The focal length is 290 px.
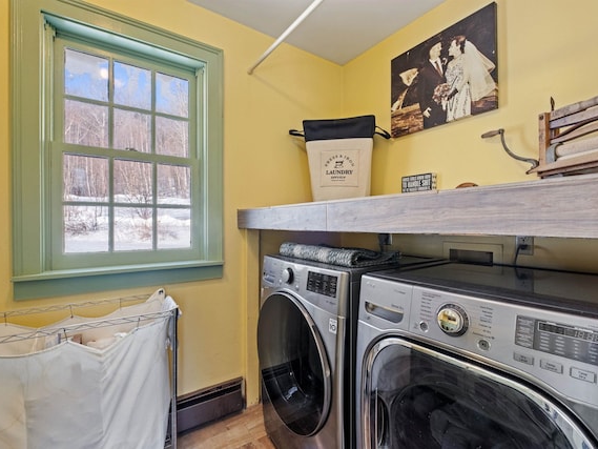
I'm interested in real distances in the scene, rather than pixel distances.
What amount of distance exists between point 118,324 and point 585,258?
1.90 metres

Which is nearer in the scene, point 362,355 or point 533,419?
point 533,419

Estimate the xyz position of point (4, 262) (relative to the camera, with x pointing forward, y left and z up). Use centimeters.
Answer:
(118, 116, -15)

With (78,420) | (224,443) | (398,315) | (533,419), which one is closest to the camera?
(533,419)

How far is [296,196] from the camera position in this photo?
196cm

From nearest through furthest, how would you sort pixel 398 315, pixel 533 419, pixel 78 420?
pixel 533 419, pixel 398 315, pixel 78 420

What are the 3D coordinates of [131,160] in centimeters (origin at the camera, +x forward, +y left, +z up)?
(149, 83, 32)

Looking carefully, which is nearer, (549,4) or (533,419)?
(533,419)

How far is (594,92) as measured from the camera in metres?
1.04

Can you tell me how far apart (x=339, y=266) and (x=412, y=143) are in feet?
3.23

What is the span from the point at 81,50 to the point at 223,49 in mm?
668

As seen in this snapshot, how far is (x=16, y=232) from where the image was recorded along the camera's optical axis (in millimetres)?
1192

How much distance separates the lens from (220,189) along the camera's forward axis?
1644 millimetres

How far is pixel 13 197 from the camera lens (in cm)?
119

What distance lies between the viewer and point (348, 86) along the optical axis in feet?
6.99

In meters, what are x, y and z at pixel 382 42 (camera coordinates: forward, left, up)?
(1.85, -0.53, 1.16)

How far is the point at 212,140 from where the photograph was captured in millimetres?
1618

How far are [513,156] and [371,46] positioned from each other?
3.90ft

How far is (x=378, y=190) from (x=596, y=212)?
1.42 meters

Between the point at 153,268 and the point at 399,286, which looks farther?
the point at 153,268

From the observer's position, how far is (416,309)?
77 cm

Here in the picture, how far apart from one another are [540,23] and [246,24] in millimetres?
1446

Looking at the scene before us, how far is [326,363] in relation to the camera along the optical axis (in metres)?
1.02
